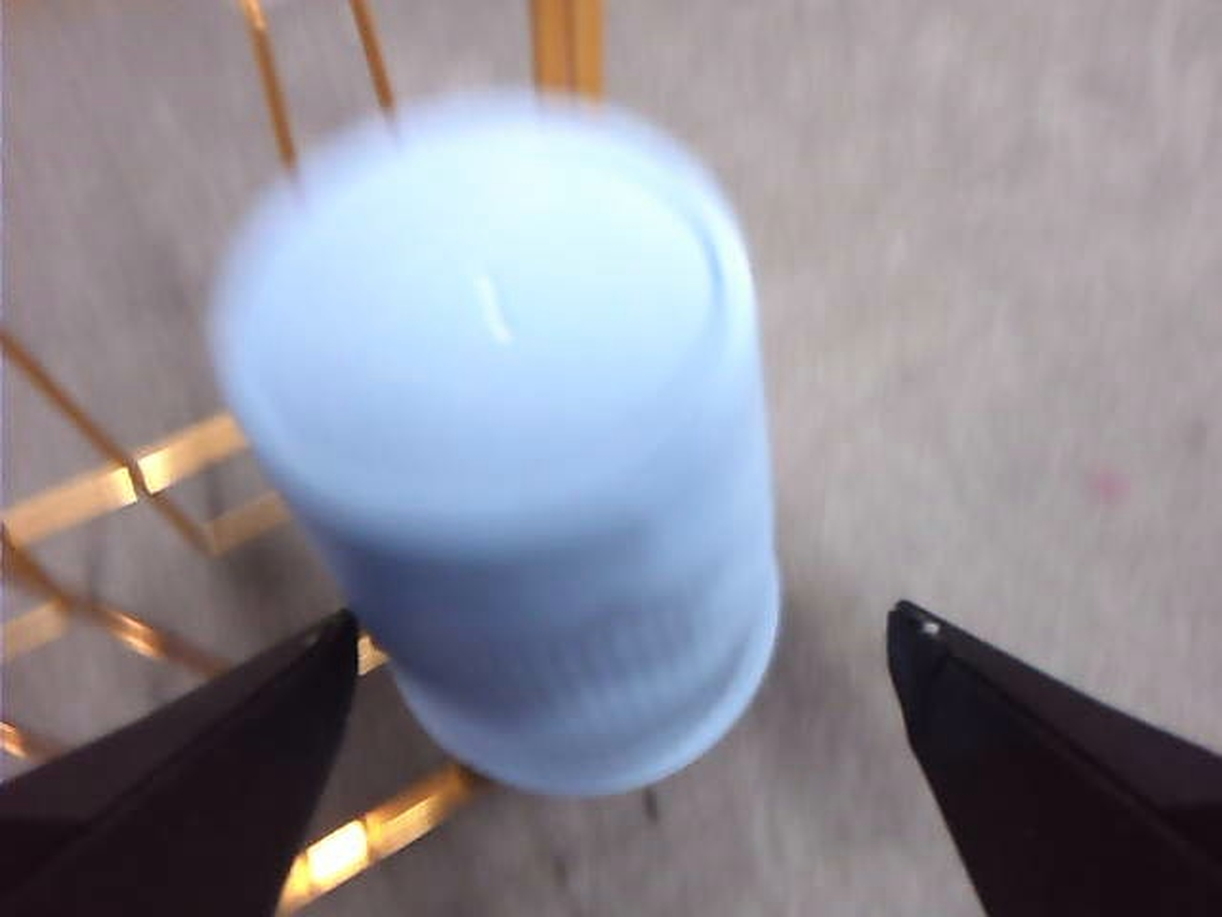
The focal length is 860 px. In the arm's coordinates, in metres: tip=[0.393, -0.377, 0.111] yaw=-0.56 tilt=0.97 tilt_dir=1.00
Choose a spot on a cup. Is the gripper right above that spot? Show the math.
Cup: at (518, 419)
Going straight down, the gripper lands at: (624, 635)
Gap right in the image: about -0.011 m
Gap up in the image: about -0.005 m, ignoring height (the point only appears above the landing spot because of the viewpoint)
Image right, in the arm's axes = (cos(yaw), sin(yaw)) = (cos(-0.56), sin(-0.56)) = (0.847, -0.531)
Image up, in the arm's axes = (-sin(yaw), cos(yaw)) = (0.531, 0.847)
Move = gap right * image right + gap up * image up = -0.011 * (0.847, -0.531) + (-0.005) * (0.531, 0.847) = (-0.012, 0.002) m
Goal = tip + move = (0.393, -0.377) + (-0.012, 0.002) = (0.381, -0.375) m
Distance to move = sqrt((-0.012)^2 + 0.002^2) = 0.012 m
Lined up (within 0.02 m)? 0.012 < 0.02, so yes
